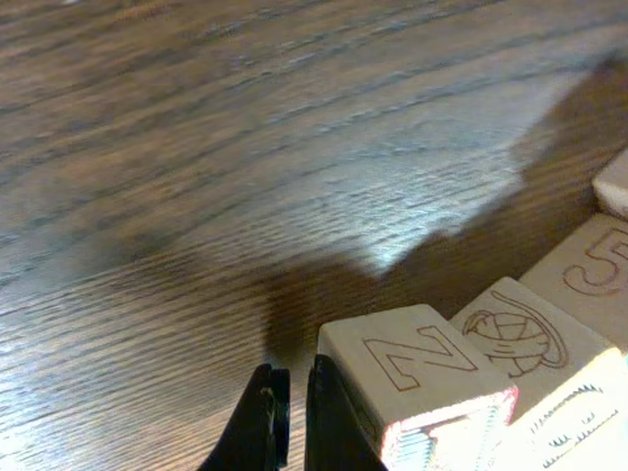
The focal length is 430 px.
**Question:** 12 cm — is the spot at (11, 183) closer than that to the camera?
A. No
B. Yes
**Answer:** B

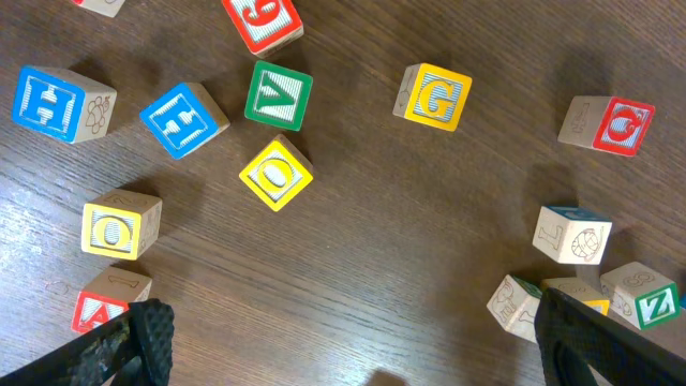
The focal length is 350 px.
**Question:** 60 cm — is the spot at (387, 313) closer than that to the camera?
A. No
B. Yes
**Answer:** B

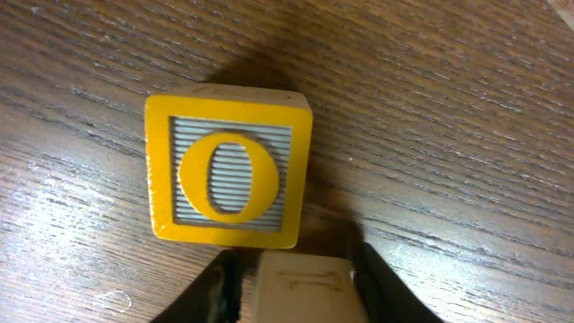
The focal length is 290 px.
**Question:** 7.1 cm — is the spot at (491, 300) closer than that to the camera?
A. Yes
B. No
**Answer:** B

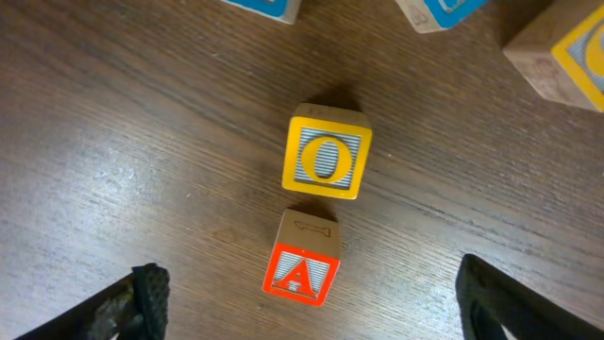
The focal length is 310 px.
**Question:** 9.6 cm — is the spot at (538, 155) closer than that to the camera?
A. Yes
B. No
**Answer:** B

